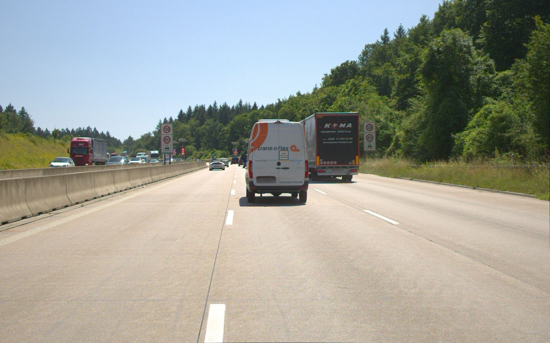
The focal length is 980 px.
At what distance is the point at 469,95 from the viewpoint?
7232 cm

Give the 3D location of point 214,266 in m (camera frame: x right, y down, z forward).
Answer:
(-0.81, 1.34, 13.37)

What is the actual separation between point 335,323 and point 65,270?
204 inches

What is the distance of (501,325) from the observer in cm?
883

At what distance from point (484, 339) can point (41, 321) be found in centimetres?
396

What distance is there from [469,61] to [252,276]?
205 ft

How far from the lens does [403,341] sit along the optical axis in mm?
7976

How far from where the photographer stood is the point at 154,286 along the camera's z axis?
37.3 feet

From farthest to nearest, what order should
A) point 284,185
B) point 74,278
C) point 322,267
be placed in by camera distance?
point 284,185
point 322,267
point 74,278

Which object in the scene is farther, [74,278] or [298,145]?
[298,145]

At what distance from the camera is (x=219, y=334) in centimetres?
831

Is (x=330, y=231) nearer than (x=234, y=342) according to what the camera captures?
No

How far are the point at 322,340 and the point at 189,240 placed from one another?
9528 millimetres

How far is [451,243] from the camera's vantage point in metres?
16.9

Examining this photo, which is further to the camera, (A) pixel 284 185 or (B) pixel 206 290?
(A) pixel 284 185

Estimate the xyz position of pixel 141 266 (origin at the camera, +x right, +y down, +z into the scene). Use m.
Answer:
(-1.79, 1.33, 13.35)

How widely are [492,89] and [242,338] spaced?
67.6 m

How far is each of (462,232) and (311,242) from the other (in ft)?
11.8

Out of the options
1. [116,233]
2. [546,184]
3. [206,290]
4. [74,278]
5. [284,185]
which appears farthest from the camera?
[546,184]

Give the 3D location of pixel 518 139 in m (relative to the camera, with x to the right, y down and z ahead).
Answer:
(13.93, -1.59, 55.71)

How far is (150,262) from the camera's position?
45.8 ft

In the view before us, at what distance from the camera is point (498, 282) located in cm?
1177

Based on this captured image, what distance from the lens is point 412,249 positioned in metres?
15.6
